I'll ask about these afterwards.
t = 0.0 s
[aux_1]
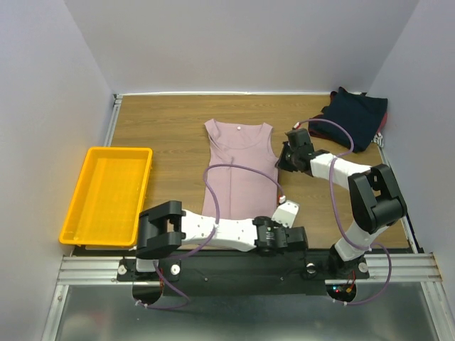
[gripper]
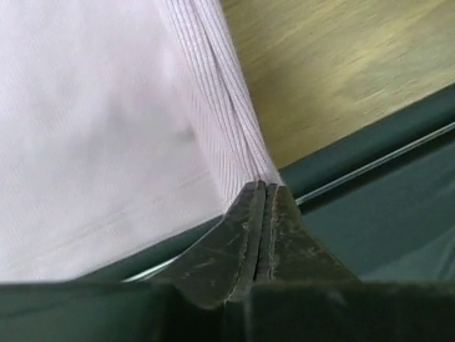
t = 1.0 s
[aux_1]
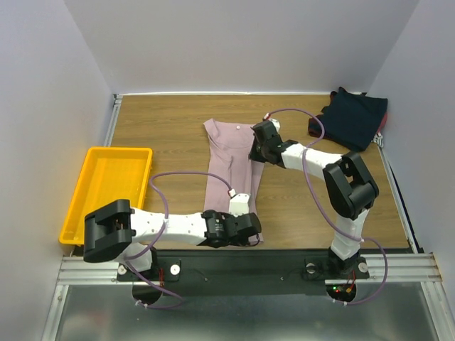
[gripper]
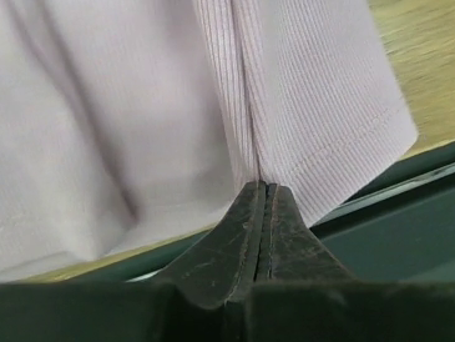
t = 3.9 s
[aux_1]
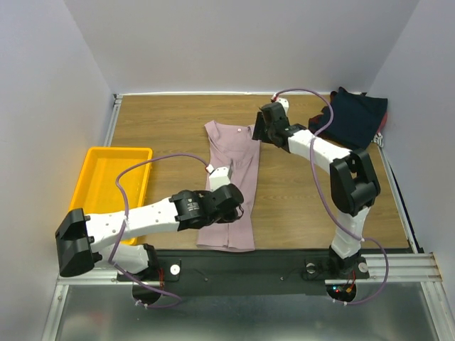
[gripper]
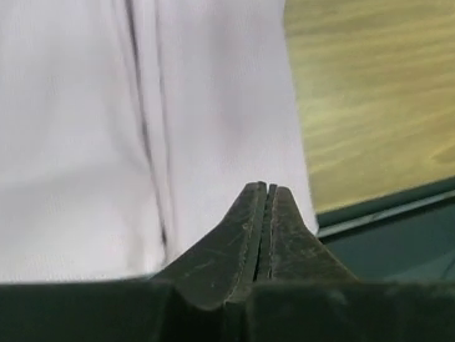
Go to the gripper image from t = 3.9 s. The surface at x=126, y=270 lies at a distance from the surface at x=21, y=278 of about 5 cm.
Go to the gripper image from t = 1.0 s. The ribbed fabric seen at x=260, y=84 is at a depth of 14 cm.
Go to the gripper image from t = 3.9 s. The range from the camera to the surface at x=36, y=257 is 26 cm.
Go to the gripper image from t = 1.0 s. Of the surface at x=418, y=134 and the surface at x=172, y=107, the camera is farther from the surface at x=418, y=134.
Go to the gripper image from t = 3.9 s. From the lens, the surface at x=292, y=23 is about 26 cm away.
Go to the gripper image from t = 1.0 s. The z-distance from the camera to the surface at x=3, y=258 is 18 cm.
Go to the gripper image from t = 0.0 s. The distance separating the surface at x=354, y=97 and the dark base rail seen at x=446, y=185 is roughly 6 cm.
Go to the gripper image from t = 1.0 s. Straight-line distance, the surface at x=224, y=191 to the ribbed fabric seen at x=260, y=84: 5 cm.
